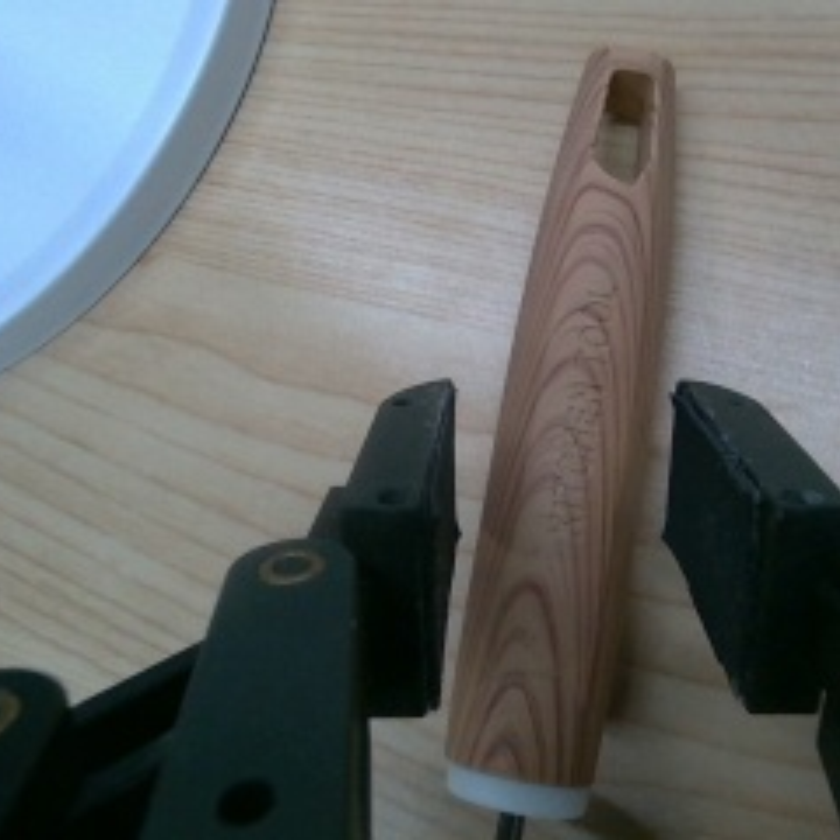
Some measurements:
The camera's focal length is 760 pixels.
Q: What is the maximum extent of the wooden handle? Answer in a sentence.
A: A ruler laid along the wooden handle would read about 5 inches.
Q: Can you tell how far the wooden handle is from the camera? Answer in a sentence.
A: Measured from the camera, the wooden handle is 4 inches away.
